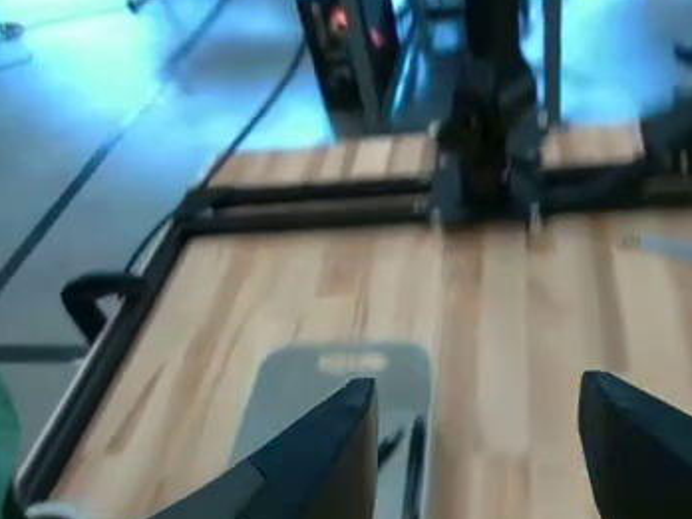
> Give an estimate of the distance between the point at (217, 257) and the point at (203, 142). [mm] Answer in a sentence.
Measured point to point, the point at (217, 257) and the point at (203, 142) are 2028 millimeters apart.
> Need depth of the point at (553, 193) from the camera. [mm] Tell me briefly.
The depth at the point at (553, 193) is 691 millimeters.
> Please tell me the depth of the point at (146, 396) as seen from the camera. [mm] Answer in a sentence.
The range from the camera to the point at (146, 396) is 627 millimeters.
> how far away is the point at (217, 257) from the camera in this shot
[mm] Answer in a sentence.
Relative to the camera, the point at (217, 257) sits at a depth of 766 millimeters.
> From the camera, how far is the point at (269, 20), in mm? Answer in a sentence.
Relative to the camera, the point at (269, 20) sits at a depth of 3540 millimeters.
